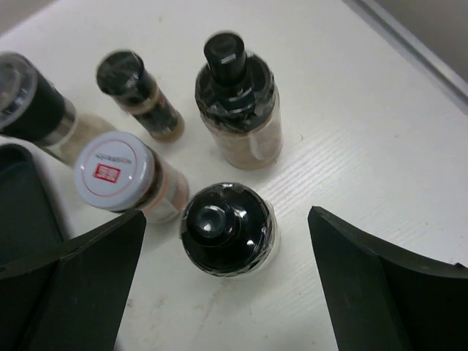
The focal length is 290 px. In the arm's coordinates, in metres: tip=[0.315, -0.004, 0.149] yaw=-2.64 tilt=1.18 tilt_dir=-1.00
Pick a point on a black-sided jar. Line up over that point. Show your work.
Black-sided jar: at (28, 102)
Going straight down, the gripper lands at: (225, 215)
Error right in the image ~ -0.143 m
Error up in the image ~ 0.087 m
Image right, in the arm's axes = (cos(yaw), sin(yaw)) = (cos(-2.64), sin(-2.64)) = (-0.877, -0.481)
Image up, in the arm's axes = (-sin(yaw), cos(yaw)) = (0.481, -0.877)
Move = error right * image right + error up * image up = -0.143 * (-0.877, -0.481) + 0.087 * (0.481, -0.877) = (0.167, -0.008) m
Target = tip + move = (0.315, -0.004) + (0.167, -0.008) = (0.482, -0.012) m
Distance to move = sqrt(0.167**2 + (-0.008)**2) = 0.167 m
Lined up already (within 0.02 m)? 0.167 >= 0.02, so no
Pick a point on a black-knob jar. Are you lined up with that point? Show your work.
Black-knob jar: at (228, 227)
Going straight down, the gripper lands at: (225, 215)
Error right in the image ~ 0.002 m
Error up in the image ~ -0.007 m
Image right, in the arm's axes = (cos(yaw), sin(yaw)) = (cos(-2.64), sin(-2.64)) = (-0.877, -0.481)
Image up, in the arm's axes = (-sin(yaw), cos(yaw)) = (0.481, -0.877)
Move = error right * image right + error up * image up = 0.002 * (-0.877, -0.481) + (-0.007) * (0.481, -0.877) = (-0.005, 0.005) m
Target = tip + move = (0.315, -0.004) + (-0.005, 0.005) = (0.310, 0.001) m
Distance to move = sqrt((-0.005)**2 + 0.005**2) = 0.007 m
Lined up (within 0.02 m)? 0.007 < 0.02, so yes
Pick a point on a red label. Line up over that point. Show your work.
Red label: at (115, 172)
Going straight down, the gripper lands at: (225, 215)
Error right in the image ~ -0.089 m
Error up in the image ~ 0.041 m
Image right, in the arm's axes = (cos(yaw), sin(yaw)) = (cos(-2.64), sin(-2.64)) = (-0.877, -0.481)
Image up, in the arm's axes = (-sin(yaw), cos(yaw)) = (0.481, -0.877)
Move = error right * image right + error up * image up = -0.089 * (-0.877, -0.481) + 0.041 * (0.481, -0.877) = (0.098, 0.007) m
Target = tip + move = (0.315, -0.004) + (0.098, 0.007) = (0.413, 0.003) m
Distance to move = sqrt(0.098**2 + 0.007**2) = 0.098 m
Lined up already (within 0.02 m)? 0.098 >= 0.02, so no
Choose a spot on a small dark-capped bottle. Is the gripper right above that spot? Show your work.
Small dark-capped bottle: at (135, 91)
Going straight down, the gripper lands at: (225, 215)
Error right in the image ~ -0.080 m
Error up in the image ~ 0.108 m
Image right, in the arm's axes = (cos(yaw), sin(yaw)) = (cos(-2.64), sin(-2.64)) = (-0.877, -0.481)
Image up, in the arm's axes = (-sin(yaw), cos(yaw)) = (0.481, -0.877)
Move = error right * image right + error up * image up = -0.080 * (-0.877, -0.481) + 0.108 * (0.481, -0.877) = (0.122, -0.056) m
Target = tip + move = (0.315, -0.004) + (0.122, -0.056) = (0.437, -0.060) m
Distance to move = sqrt(0.122**2 + (-0.056)**2) = 0.134 m
Lined up (within 0.02 m)? 0.134 >= 0.02, so no
